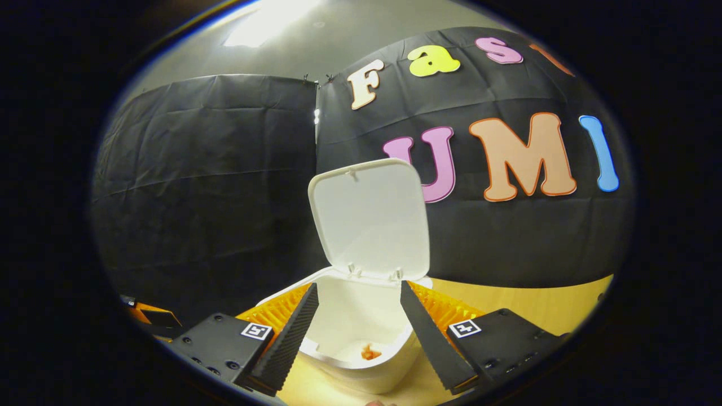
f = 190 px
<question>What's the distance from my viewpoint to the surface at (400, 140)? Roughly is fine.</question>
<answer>64 centimeters</answer>
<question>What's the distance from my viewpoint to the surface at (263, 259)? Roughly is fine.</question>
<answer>101 centimeters</answer>
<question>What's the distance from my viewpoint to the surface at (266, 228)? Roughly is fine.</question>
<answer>98 centimeters</answer>
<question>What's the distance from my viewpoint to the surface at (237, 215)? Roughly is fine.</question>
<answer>97 centimeters</answer>
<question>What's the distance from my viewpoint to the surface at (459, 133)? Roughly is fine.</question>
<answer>48 centimeters</answer>
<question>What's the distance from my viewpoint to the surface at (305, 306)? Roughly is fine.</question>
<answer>12 centimeters</answer>
